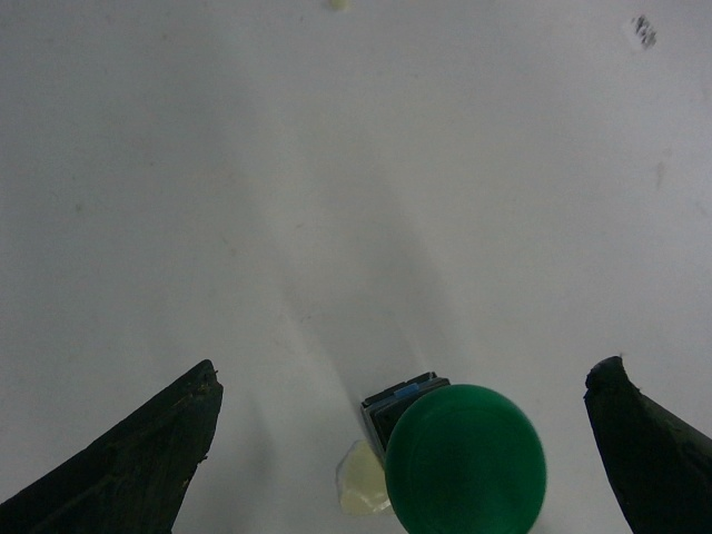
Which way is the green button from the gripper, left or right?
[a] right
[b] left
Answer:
a
